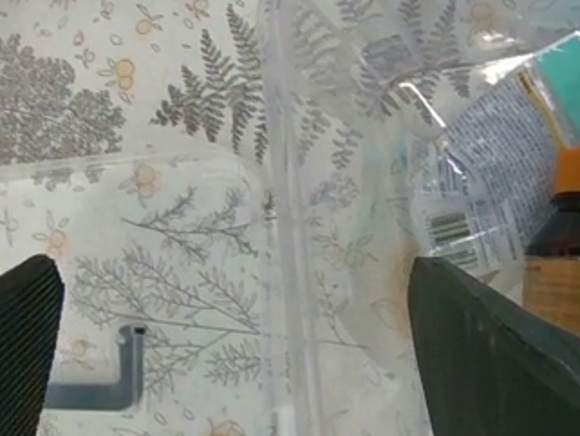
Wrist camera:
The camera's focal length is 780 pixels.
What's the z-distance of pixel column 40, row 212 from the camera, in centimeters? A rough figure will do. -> Looking through the camera, pixel column 40, row 212 is about 41 centimeters away.
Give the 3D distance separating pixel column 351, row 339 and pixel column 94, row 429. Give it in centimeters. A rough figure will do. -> The distance from pixel column 351, row 339 to pixel column 94, row 429 is 14 centimeters.
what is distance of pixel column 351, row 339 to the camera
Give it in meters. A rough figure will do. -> Seen from the camera, pixel column 351, row 339 lies at a depth of 0.35 meters.
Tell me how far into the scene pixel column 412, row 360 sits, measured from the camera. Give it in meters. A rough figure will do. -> The depth of pixel column 412, row 360 is 0.34 meters.
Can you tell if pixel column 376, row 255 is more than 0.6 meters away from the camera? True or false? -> false
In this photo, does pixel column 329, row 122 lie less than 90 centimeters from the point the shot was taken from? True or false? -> true
